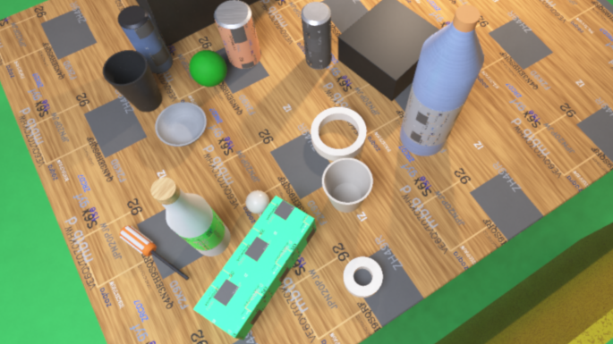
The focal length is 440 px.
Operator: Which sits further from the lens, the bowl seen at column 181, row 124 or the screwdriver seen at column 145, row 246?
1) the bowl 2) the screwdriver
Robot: 1)
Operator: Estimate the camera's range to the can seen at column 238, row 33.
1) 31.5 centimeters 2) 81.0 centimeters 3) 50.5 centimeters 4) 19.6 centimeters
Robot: 2)
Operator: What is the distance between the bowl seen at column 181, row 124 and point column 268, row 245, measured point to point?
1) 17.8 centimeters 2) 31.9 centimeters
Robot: 2)
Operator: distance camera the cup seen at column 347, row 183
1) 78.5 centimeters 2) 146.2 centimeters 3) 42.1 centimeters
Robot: 1)
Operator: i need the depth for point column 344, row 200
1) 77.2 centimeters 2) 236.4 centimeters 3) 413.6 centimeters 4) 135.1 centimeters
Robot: 1)
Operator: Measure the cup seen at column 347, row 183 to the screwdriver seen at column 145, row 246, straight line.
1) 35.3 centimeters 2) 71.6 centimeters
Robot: 1)
